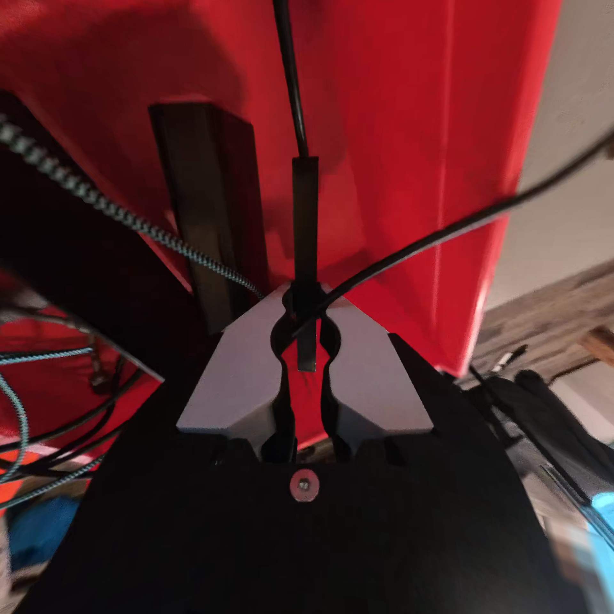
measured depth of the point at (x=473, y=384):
245.5 centimeters.
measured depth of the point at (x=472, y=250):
10.6 centimeters.
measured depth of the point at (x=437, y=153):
9.6 centimeters.
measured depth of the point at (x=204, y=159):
8.7 centimeters.
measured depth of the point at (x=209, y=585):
3.9 centimeters.
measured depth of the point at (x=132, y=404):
21.8 centimeters.
